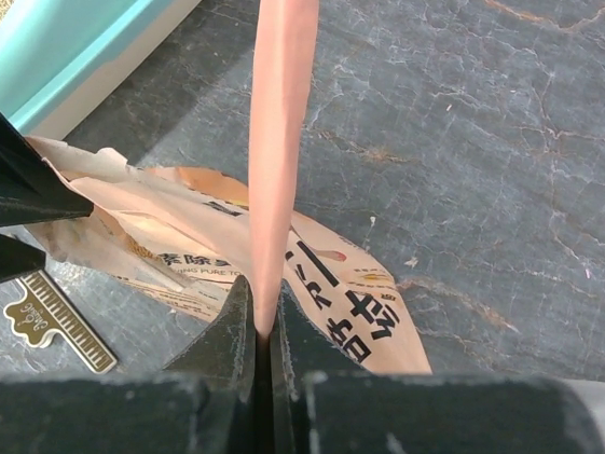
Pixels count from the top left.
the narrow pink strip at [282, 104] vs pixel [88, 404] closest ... Pixel [88, 404]
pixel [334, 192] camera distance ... 0.40 metres
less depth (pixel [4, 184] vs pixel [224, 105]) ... Pixel [4, 184]
